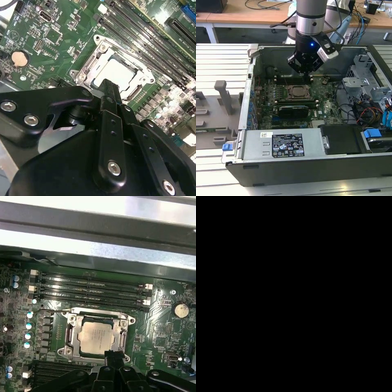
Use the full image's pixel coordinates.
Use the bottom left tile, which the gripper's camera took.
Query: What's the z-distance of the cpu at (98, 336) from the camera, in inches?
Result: Roughly 8.7in.
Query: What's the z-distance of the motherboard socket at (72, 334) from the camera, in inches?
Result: Roughly 8.7in.
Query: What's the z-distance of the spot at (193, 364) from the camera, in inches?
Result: Roughly 9.6in.
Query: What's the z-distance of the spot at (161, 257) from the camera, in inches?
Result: Roughly 3.0in.
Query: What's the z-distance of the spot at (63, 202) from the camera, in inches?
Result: Roughly 9.4in.
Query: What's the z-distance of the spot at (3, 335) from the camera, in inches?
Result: Roughly 9.1in.
